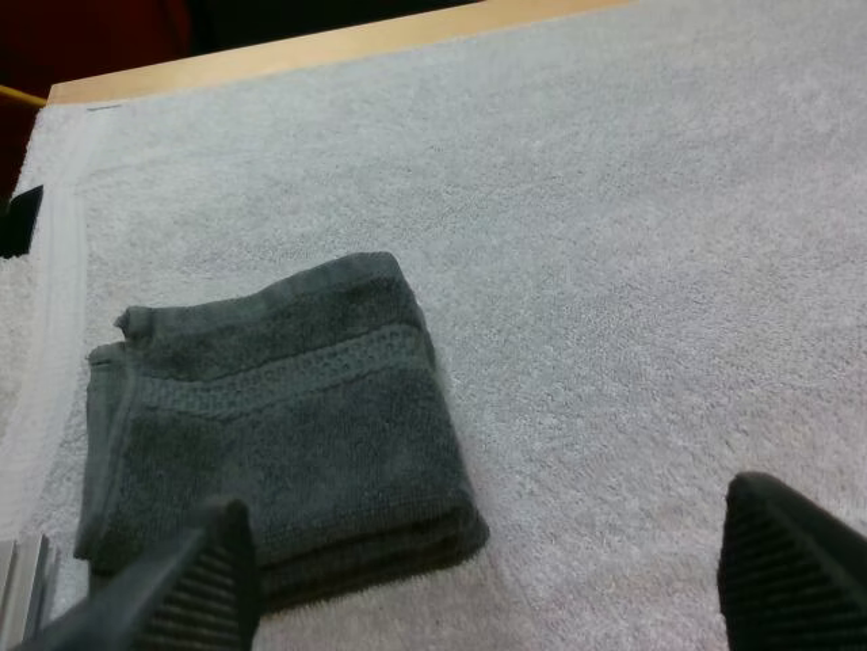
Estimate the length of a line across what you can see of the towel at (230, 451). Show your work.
True span ≈ 14.4 cm
Edge pixels: (84, 486), (444, 401)
Apparent span = √((444 − 84)² + (486 − 401)²) = 370 px
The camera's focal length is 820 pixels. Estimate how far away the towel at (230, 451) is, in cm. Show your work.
Depth = focal length × true span / apparent span = 820 × 14.4 / 370 = 31.9 cm
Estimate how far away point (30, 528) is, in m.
0.381
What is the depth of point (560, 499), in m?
0.363
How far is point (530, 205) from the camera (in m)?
0.497
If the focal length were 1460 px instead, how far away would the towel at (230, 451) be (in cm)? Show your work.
Depth = focal length × true span / apparent span = 1460 × 14.4 / 370 = 56.8 cm
